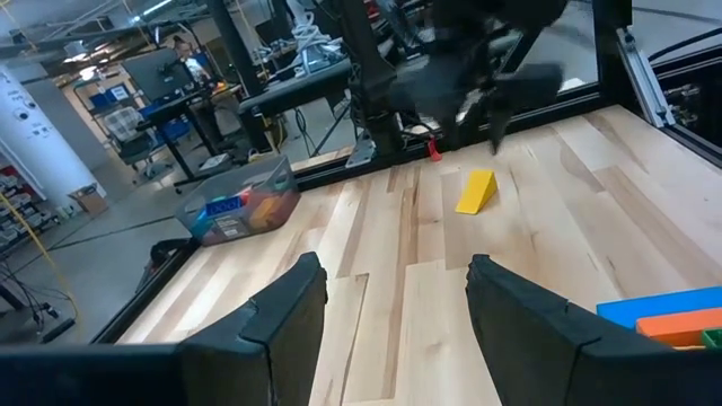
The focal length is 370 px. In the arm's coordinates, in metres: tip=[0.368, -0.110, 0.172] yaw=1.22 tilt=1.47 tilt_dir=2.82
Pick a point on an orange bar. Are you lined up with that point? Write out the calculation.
Orange bar: at (675, 328)
Spot straight below the gripper: below the picture
Error right in the picture: about 0.139 m
Error up in the picture: about 0.076 m
Picture right, in the arm's axes = (cos(yaw), sin(yaw)) = (cos(1.22), sin(1.22)) = (0.344, 0.939)
Picture up, in the arm's axes = (-sin(yaw), cos(yaw)) = (-0.939, 0.344)
Move = error right * picture right + error up * picture up = 0.139 * (0.344, 0.939) + 0.076 * (-0.939, 0.344) = (-0.024, 0.157) m
Goal = tip + move = (0.368, -0.110) + (-0.024, 0.157) = (0.344, 0.047) m
Distance to move = sqrt((-0.024)^2 + 0.157^2) = 0.159 m
Lined up (within 0.02 m)? 0.159 >= 0.02, so no
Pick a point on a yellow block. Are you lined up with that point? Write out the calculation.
Yellow block: at (480, 191)
Spot straight below the gripper: below the picture
Error right in the picture: about 0.089 m
Error up in the picture: about 0.329 m
Picture right, in the arm's axes = (cos(yaw), sin(yaw)) = (cos(1.22), sin(1.22)) = (0.344, 0.939)
Picture up, in the arm's axes = (-sin(yaw), cos(yaw)) = (-0.939, 0.344)
Move = error right * picture right + error up * picture up = 0.089 * (0.344, 0.939) + 0.329 * (-0.939, 0.344) = (-0.278, 0.197) m
Goal = tip + move = (0.368, -0.110) + (-0.278, 0.197) = (0.090, 0.087) m
Distance to move = sqrt((-0.278)^2 + 0.197^2) = 0.341 m
Lined up (within 0.02 m)? 0.341 >= 0.02, so no
